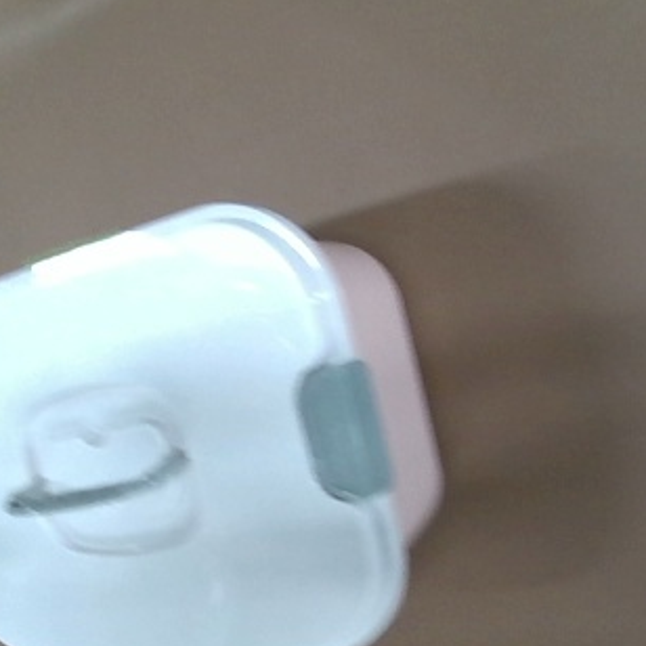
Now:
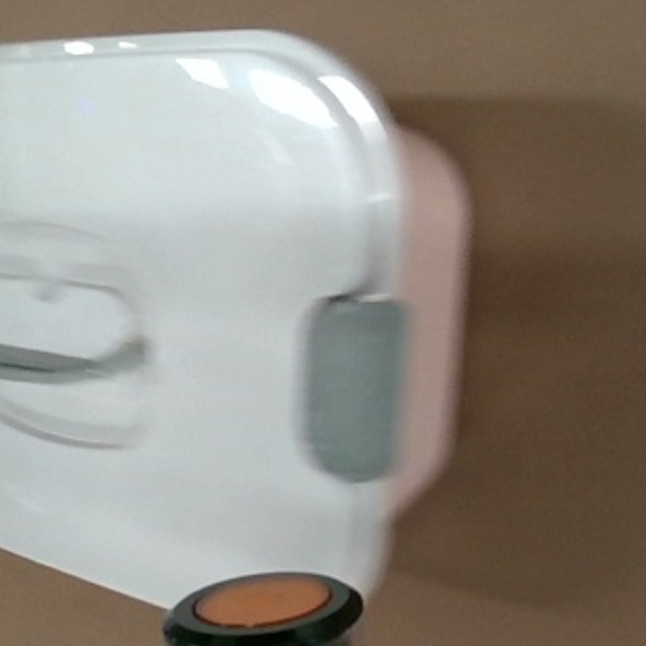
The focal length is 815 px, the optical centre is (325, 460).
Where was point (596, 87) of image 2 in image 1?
[460, 171]
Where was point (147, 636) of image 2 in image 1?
out of view
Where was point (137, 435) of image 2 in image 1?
[193, 525]
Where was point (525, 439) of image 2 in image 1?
[499, 448]
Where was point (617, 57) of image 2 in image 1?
[468, 147]
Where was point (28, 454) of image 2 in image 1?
[111, 572]
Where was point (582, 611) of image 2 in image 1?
[591, 573]
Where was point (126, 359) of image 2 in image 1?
[172, 466]
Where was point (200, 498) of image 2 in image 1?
[254, 557]
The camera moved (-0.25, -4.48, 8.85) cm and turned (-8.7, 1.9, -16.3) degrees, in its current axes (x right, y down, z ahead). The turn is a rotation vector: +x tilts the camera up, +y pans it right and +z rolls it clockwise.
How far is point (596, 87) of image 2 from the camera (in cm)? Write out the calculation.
Same point in image 1: (460, 171)
Lens distortion: small
With the camera's turn undone = (460, 171) rotated by (8.7, -1.9, 16.3) degrees = (538, 77)
Shift in x = 538 - 596 = -58 px
Pixels from centre = 538 - 325 = 213 px
Depth = (focal length * move right - pixels from centre * move ahead) / shift = (815 * (-0.25) - 213 * 8.85) / (-58) = (-203.75 - 1885.05) / (-58) = -2088.8 / (-58) = 36.0 cm
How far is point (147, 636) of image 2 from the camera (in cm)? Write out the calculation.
Same point in image 1: out of view, so can't triangulate
Estimated depth: about 61.3 cm
